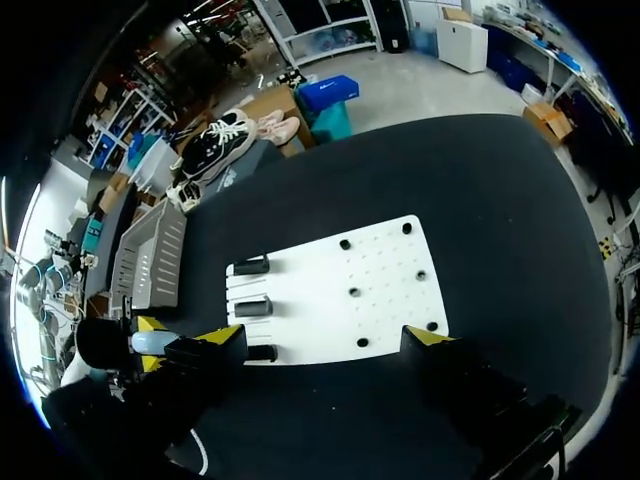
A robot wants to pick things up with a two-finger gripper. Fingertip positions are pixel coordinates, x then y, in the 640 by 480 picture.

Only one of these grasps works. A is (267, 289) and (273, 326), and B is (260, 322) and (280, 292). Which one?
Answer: A

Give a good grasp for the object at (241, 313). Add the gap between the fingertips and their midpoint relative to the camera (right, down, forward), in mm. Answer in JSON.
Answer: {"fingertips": [[259, 294], [262, 324]], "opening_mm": 42, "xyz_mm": [-88, 80, 273]}

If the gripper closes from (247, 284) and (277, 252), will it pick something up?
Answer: No

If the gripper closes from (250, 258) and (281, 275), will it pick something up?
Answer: No

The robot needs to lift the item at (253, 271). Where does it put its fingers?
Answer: [[256, 255], [257, 282]]

